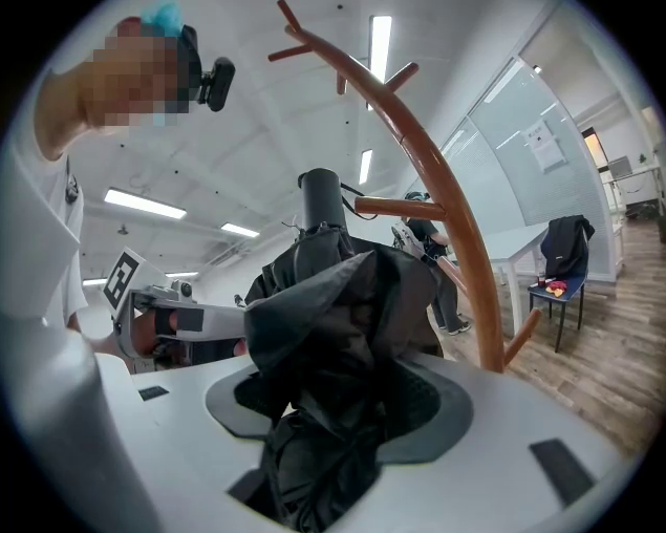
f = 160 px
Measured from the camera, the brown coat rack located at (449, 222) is 0.13 m away.
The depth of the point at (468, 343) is 1.19 m.
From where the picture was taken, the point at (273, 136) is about 2.57 m away.
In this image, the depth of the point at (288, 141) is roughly 2.81 m.
